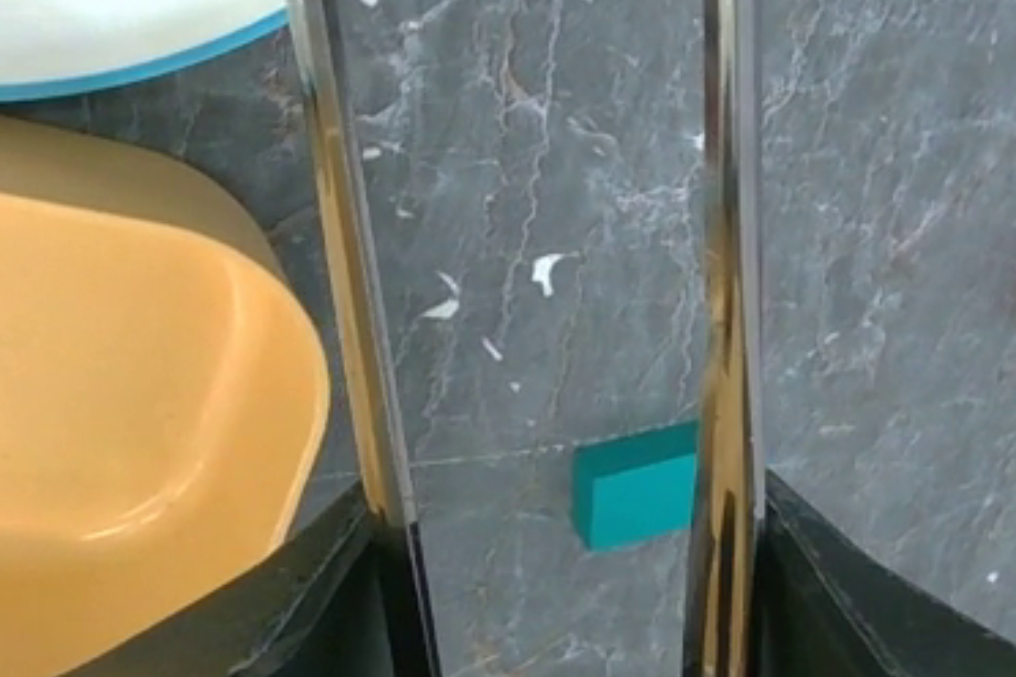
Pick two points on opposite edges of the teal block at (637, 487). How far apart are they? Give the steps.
Actual size ≈ 2.7 cm
Edge pixels: (626, 439), (650, 537)
Size in the image = sqrt((650 - 626)^2 + (537 - 439)^2) = 101 px
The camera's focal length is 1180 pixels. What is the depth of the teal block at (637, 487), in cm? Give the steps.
Depth = focal length * actual size / size in the image = 1180 * 2.7 / 101 = 31.5 cm
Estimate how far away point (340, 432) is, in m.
0.272
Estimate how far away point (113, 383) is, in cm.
23.9
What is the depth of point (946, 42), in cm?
28.6
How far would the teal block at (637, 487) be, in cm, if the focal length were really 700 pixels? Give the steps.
Depth = focal length * actual size / size in the image = 700 * 2.7 / 101 = 18.7 cm
